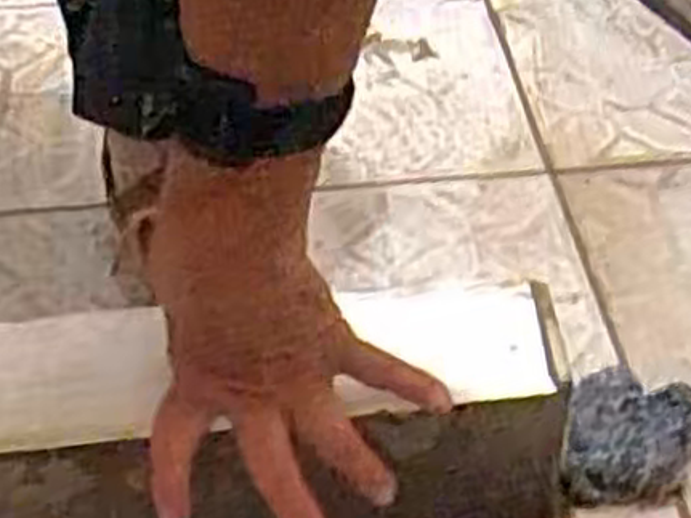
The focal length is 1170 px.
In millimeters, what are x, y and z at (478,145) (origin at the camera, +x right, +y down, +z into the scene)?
(98, -84, 858)

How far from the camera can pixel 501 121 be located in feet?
2.874

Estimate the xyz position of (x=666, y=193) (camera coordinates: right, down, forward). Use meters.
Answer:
(0.228, -0.047, 0.809)

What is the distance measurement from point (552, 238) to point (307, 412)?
0.305 m

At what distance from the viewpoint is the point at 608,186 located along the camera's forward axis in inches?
31.95

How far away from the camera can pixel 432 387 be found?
531 mm

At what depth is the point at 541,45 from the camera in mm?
943

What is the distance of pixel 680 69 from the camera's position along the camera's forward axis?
91.6cm

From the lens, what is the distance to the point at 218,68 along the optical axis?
0.404 m

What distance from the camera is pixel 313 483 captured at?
0.523 m

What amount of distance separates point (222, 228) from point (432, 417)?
0.135 meters

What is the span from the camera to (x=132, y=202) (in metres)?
0.685

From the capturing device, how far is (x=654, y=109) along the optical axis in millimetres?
875

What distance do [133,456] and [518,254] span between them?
0.326 metres

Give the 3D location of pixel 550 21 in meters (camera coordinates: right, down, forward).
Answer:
(0.173, -0.202, 0.971)

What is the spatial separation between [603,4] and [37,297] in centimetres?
52.9

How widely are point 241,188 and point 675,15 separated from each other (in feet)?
1.995
